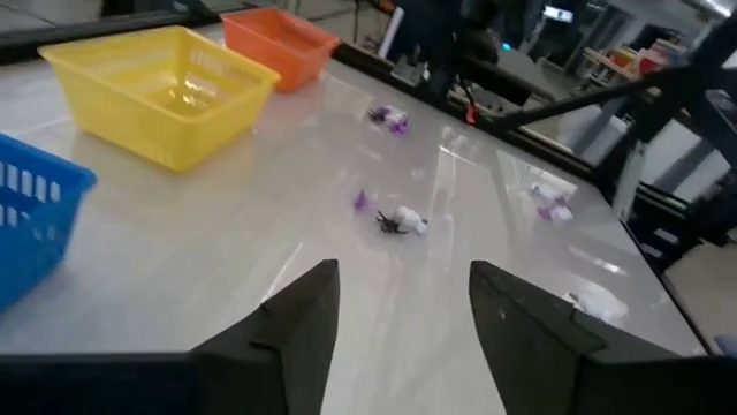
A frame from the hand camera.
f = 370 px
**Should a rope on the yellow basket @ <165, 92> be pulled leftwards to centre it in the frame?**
no

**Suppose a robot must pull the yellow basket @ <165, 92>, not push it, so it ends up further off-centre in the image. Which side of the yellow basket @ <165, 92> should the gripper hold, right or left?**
left

